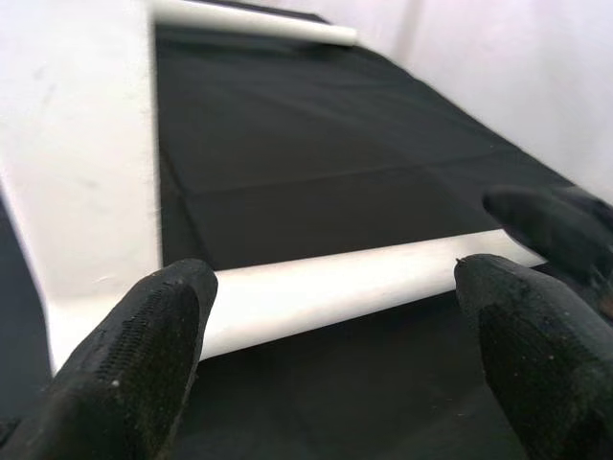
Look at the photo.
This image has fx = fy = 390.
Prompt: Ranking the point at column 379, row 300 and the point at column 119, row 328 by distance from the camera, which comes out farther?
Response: The point at column 379, row 300.

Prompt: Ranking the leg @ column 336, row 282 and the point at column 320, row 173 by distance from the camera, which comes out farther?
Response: The point at column 320, row 173.

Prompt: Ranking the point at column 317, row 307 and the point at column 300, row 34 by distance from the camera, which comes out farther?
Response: The point at column 300, row 34.

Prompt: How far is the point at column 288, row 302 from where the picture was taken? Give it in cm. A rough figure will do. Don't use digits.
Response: Twenty-two centimetres.

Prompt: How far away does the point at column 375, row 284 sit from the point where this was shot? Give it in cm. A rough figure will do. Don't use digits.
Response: Twenty-four centimetres.

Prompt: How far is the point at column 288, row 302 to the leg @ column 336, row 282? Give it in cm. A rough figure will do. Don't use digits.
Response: Three centimetres.

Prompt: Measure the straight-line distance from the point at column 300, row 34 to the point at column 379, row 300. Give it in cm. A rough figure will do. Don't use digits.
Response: Seventy centimetres.

